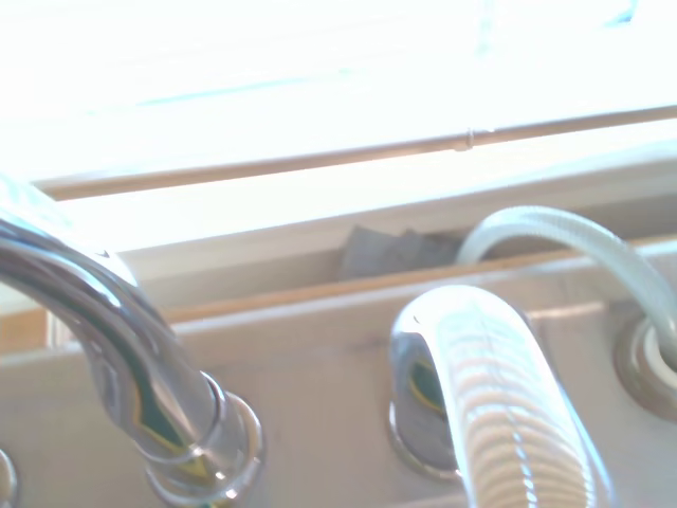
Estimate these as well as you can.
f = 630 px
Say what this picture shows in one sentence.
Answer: This is an overexposed close-up of chrome fixtures and a pale hose at the back of a metal sink.
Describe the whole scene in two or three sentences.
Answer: Shiny chrome fixtures are mounted on a metal sink deck, seen close up at a tilted angle. A pale flexible hose curves over the deck on the right, and a gray item sits behind the back edge. Very bright light washes out the top of the picture.
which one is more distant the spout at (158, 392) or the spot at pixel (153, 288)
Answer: the spot at pixel (153, 288)
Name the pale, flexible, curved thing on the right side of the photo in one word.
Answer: Hose
